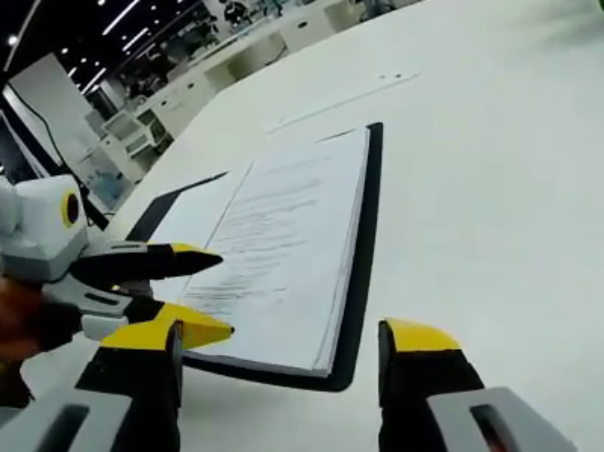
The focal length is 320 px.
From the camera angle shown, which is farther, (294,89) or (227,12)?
(227,12)

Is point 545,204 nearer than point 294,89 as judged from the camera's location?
Yes

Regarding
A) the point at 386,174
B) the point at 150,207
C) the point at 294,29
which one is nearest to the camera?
the point at 386,174

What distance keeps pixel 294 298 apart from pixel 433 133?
22.9 centimetres

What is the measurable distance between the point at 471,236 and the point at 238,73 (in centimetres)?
347.6

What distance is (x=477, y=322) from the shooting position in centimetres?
17.3

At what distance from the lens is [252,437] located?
0.187 metres

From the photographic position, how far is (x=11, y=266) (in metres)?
0.152

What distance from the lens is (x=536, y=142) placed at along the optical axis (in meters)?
0.231

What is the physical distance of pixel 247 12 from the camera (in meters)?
4.495

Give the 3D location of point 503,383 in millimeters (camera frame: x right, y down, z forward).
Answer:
(114, 92, 138)

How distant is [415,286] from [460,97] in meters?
0.262

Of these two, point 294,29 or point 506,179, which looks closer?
point 506,179

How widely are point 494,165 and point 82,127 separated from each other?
4.794 metres

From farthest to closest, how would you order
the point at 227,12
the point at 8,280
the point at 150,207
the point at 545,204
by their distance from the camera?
the point at 227,12 → the point at 150,207 → the point at 545,204 → the point at 8,280

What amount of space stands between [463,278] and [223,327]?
163mm

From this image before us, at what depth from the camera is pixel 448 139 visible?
302 millimetres

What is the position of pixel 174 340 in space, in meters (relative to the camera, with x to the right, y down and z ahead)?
(-0.038, 0.037, 0.090)

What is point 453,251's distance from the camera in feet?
0.715

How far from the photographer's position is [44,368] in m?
0.368

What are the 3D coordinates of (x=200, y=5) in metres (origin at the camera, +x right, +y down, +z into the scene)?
(-1.767, -3.925, 4.508)

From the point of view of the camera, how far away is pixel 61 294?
16.7 cm

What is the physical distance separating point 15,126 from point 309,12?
7.026 feet
